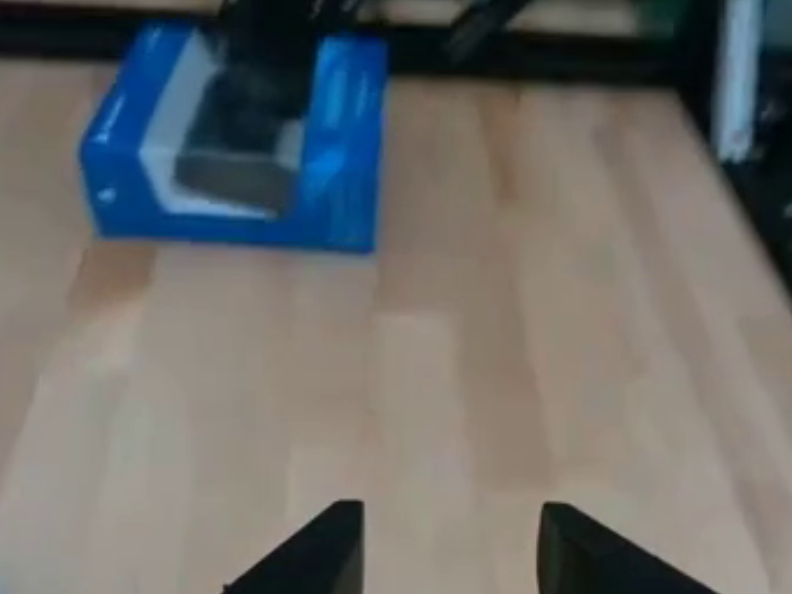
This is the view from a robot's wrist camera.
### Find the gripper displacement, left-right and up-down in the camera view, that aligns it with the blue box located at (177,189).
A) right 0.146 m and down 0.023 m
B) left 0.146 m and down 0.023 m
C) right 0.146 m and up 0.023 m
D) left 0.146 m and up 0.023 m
D

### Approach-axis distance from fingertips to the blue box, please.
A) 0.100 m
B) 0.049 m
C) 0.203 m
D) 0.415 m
D

